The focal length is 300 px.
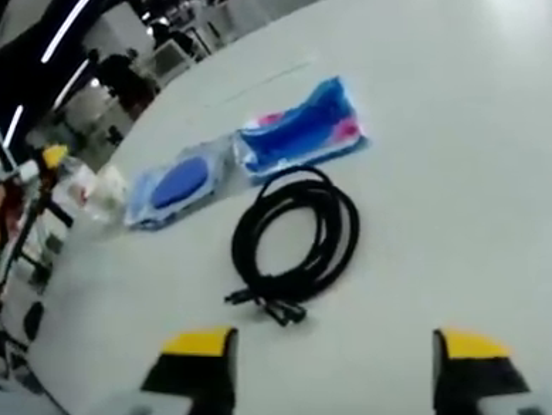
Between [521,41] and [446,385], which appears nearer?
[446,385]

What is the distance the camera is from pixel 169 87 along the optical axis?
1116mm

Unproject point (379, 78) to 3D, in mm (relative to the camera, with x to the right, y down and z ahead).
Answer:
(120, -155, 317)

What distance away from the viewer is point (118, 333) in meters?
0.293

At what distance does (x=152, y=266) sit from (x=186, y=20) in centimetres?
373.6

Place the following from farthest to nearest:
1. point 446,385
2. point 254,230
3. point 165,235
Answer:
point 165,235 → point 254,230 → point 446,385

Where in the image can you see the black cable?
(295,243)

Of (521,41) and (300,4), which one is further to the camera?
(300,4)

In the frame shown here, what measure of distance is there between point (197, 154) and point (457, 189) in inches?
13.46

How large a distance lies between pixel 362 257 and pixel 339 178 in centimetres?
8.3

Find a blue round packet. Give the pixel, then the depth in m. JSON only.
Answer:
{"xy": [178, 181], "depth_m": 0.396}

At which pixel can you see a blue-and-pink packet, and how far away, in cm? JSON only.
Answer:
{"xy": [295, 127], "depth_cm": 30.0}

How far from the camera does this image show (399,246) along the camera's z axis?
17.8 cm

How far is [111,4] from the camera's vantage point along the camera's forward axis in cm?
397.7

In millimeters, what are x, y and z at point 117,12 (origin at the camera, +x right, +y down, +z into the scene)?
(-3204, -3551, 4120)

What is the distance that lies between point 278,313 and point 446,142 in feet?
0.598

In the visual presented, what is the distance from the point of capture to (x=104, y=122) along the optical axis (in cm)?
412.6

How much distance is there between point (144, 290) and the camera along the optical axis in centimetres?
31.0

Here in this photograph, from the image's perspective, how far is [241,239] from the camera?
249mm

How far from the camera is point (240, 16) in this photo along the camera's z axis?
1.233 m
